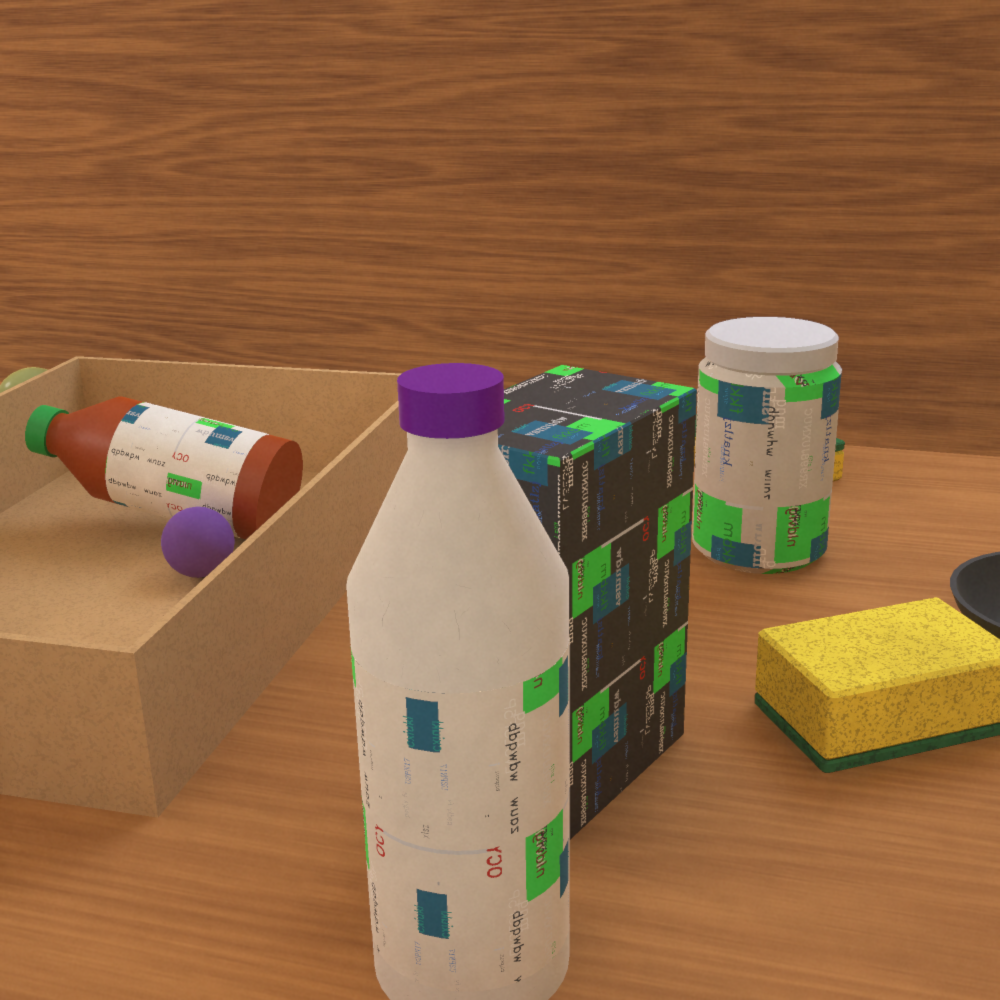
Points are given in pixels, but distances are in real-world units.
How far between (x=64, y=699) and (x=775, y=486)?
379 millimetres

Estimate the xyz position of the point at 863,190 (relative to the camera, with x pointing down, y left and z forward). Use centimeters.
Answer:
(-24.0, -28.2, 98.2)

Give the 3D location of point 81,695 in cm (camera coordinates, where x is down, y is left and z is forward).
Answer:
(7.7, 16.4, 49.6)

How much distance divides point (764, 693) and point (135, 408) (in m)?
0.403

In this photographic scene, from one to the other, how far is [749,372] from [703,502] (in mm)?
83

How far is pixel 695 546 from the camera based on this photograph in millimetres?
730

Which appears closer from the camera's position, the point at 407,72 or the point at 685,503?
the point at 685,503

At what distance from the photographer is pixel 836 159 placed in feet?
3.213

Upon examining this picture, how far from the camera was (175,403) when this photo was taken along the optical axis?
2.867ft

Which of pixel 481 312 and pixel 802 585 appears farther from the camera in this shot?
pixel 481 312

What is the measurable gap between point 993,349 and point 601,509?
657 millimetres

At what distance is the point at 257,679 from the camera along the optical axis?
0.593m

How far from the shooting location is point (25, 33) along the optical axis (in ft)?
3.741

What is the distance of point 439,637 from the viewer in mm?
351

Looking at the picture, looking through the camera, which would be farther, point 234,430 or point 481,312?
point 481,312

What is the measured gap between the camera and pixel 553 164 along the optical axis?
104.5cm

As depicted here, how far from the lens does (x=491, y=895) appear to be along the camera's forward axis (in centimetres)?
38.5
